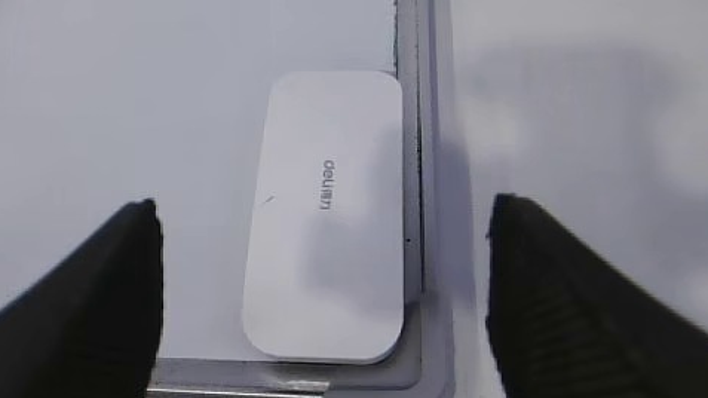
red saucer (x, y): No red saucer in this image
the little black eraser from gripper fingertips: No little black eraser visible
